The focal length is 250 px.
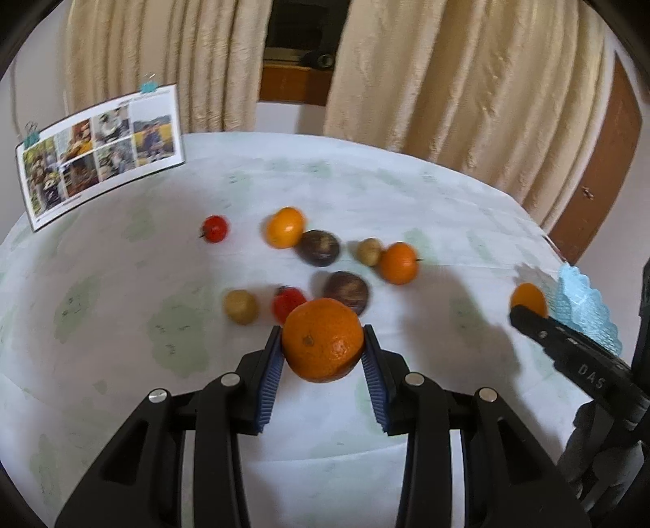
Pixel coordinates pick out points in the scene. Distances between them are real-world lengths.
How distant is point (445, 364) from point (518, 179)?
3.275 ft

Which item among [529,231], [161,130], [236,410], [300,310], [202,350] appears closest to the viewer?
[236,410]

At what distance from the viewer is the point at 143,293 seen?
175mm

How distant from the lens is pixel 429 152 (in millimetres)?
630

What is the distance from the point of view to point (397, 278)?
224 millimetres

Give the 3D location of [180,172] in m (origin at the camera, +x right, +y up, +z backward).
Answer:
(-0.221, 0.149, -0.322)

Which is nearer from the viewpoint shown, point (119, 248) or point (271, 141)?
point (119, 248)

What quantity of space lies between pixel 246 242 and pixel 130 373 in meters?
0.164

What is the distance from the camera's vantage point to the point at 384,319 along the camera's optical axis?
206mm

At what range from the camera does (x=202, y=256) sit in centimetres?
21.8

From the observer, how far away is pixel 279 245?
234 millimetres

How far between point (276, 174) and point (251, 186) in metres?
0.053

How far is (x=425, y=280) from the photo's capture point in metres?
0.249

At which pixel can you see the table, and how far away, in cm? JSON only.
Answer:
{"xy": [406, 211], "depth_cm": 34.6}

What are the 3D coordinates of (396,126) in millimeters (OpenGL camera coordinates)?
(195, 372, -559)

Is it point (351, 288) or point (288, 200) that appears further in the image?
point (288, 200)

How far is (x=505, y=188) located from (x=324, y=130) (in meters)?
0.764

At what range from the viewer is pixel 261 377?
7.8 centimetres
